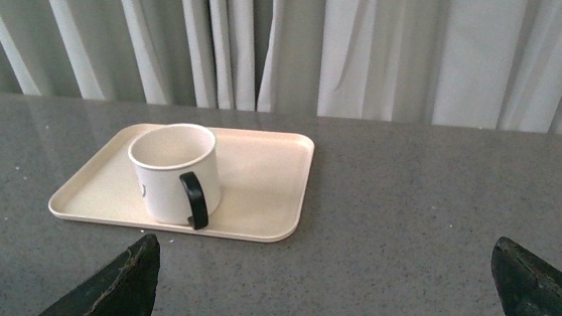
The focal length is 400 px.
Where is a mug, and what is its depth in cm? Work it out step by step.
Position in the image: (173, 157)
Edges: (170, 125), (179, 223)
Size in pixels = √((179 − 170)² + (223 − 125)²) = 98 px
True size ≈ 11.9 cm
Distance from the camera = focal length × true size ÷ size in pixels = 400 × 11.9 ÷ 98 = 48.6 cm
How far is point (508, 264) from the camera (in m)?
0.092
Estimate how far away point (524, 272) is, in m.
0.086
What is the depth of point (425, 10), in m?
0.577
